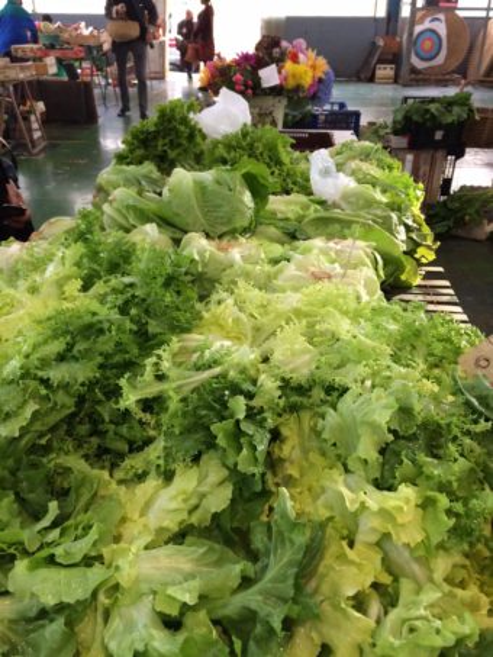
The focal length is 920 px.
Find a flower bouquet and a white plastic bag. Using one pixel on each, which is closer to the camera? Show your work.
Flower bouquet: at (270, 77), depth ≈ 409.1 cm
White plastic bag: at (225, 115), depth ≈ 334.4 cm
Compare the depths: 334.4 < 409.1
Closer: white plastic bag
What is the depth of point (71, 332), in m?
2.186
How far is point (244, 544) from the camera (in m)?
2.074
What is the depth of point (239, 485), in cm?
207.4
